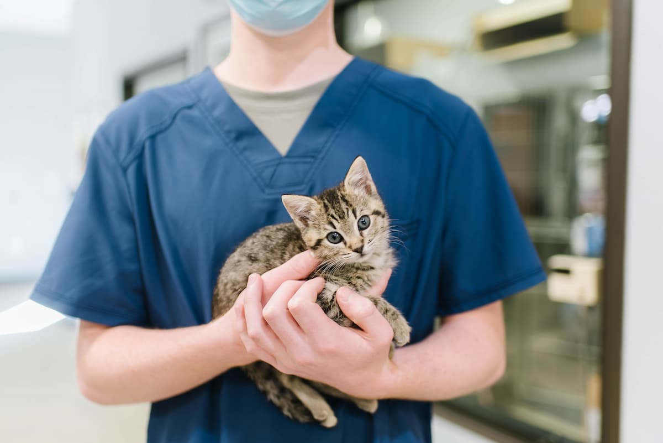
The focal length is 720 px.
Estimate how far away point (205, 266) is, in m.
0.81
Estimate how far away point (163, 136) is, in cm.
86.8
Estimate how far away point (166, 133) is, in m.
0.87
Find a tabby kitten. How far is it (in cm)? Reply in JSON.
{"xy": [341, 265], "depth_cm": 72.0}
